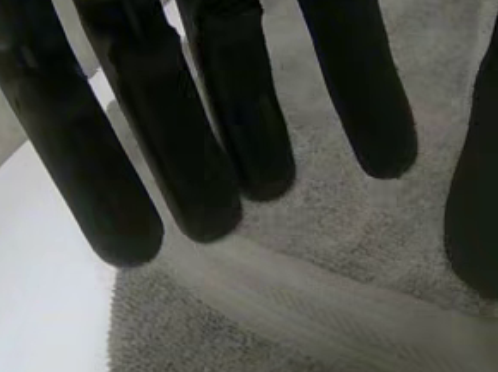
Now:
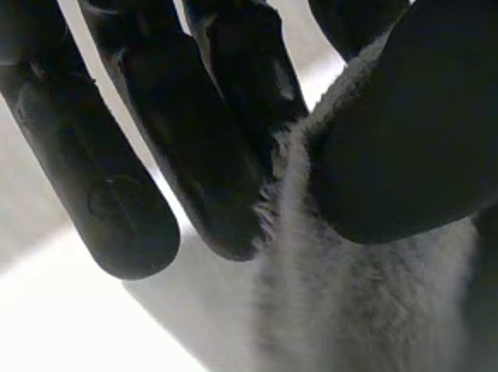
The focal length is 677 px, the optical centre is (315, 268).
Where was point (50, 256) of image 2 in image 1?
out of view
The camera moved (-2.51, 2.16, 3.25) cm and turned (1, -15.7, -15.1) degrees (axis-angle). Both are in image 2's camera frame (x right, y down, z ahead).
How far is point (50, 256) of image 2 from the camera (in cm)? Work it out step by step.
Match in image 1: out of view, so can't triangulate
Estimated depth ≈ 59.9 cm
